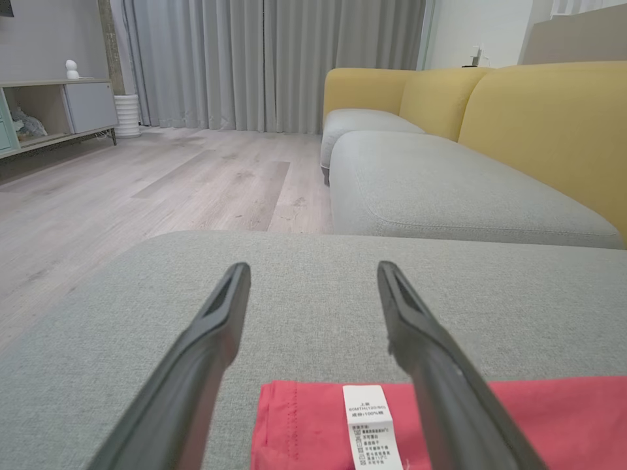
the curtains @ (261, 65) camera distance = 340.6 cm
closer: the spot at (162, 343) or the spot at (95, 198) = The spot at (162, 343)
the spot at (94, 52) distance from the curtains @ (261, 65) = 152.1 cm
